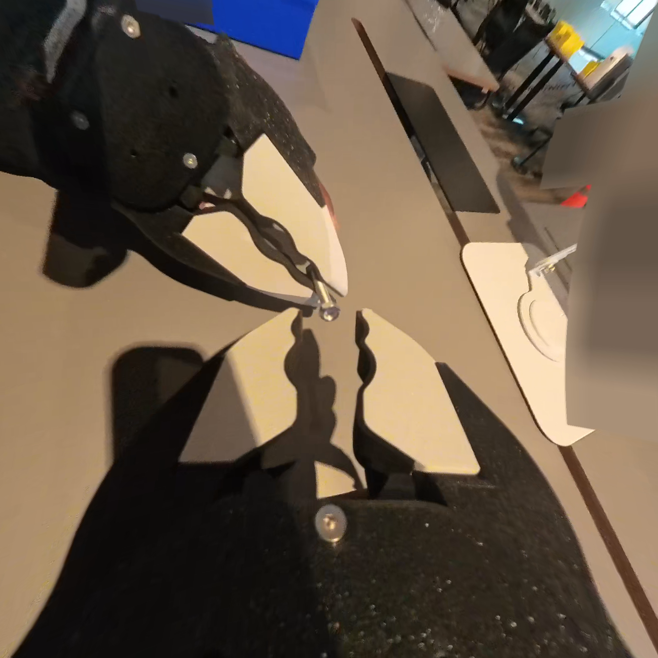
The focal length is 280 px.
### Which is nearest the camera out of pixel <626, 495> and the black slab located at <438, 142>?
pixel <626, 495>

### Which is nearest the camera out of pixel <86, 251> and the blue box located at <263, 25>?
pixel <86, 251>

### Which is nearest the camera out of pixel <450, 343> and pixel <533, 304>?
pixel <450, 343>

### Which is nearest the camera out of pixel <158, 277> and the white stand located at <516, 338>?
pixel <158, 277>

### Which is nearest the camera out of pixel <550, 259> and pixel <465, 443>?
pixel <465, 443>

